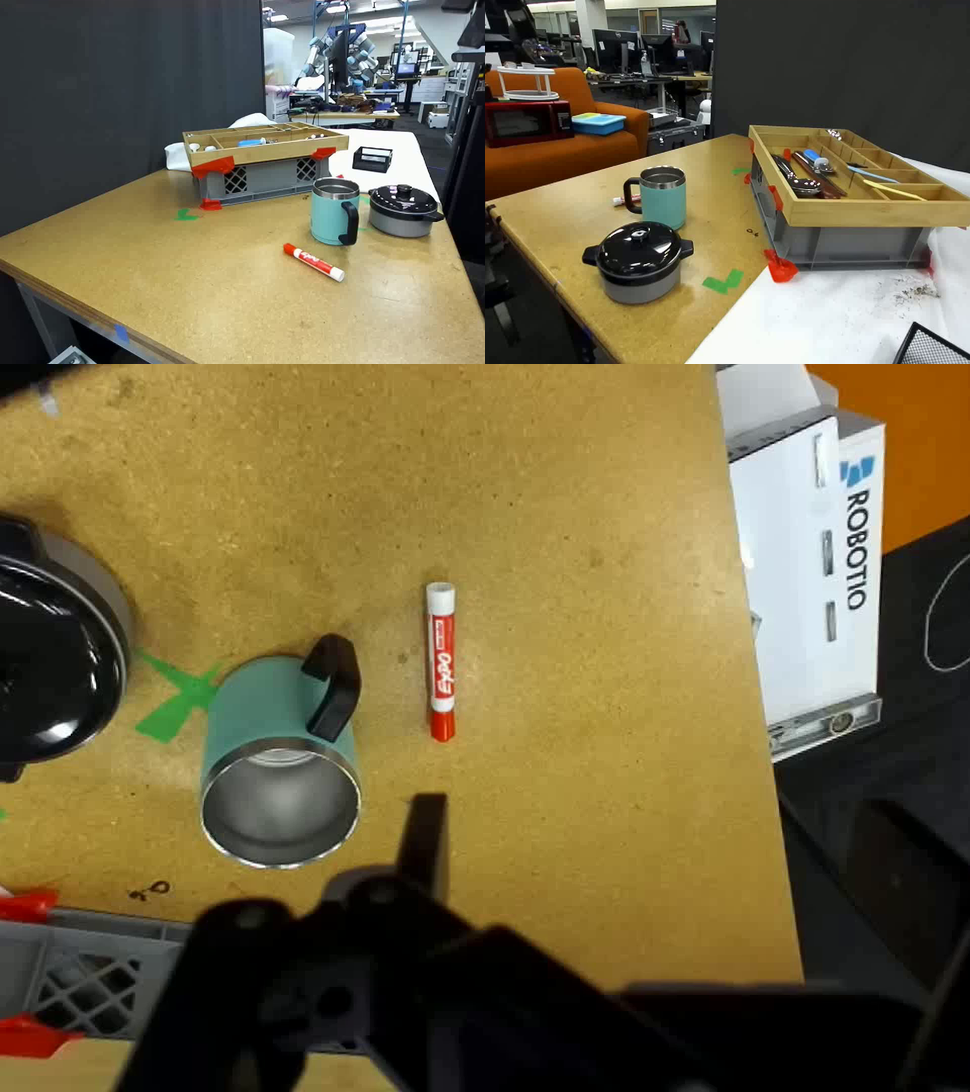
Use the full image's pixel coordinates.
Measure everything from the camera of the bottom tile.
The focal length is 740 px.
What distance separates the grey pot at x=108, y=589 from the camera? 43.4 centimeters
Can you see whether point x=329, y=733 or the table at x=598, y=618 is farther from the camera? The table at x=598, y=618
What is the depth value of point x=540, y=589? 51.7 centimeters
